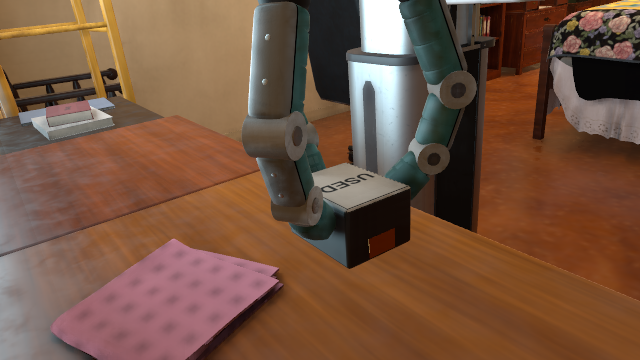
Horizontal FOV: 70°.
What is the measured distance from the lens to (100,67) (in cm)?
273.7

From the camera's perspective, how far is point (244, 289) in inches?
17.10

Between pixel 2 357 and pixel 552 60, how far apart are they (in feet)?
9.839

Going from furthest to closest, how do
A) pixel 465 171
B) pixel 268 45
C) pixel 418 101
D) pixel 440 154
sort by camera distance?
pixel 465 171
pixel 418 101
pixel 440 154
pixel 268 45

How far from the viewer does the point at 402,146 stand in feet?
2.969

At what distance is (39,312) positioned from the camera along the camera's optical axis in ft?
1.469

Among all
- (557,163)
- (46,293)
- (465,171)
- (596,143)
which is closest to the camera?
(46,293)

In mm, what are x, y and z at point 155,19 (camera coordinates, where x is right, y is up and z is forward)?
(-1028, 1003, 2851)

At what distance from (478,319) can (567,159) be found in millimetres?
2582

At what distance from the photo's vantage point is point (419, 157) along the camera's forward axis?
0.716 feet

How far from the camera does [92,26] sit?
1.502 metres

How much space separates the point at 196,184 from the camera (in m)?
0.719

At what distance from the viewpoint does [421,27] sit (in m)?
0.196

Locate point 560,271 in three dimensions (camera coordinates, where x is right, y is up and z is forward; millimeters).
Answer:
(232, -88, 440)

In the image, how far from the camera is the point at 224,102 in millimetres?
3282

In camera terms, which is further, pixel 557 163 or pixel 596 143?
pixel 596 143

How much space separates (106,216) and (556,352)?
1.855 ft

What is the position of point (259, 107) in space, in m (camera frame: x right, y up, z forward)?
(-0.021, 0.025, 0.157)

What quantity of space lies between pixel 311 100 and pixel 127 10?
1.521m

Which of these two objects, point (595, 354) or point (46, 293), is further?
point (46, 293)

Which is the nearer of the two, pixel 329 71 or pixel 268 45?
pixel 268 45

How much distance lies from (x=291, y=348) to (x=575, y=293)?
0.843 ft

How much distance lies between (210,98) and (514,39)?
3.248 meters
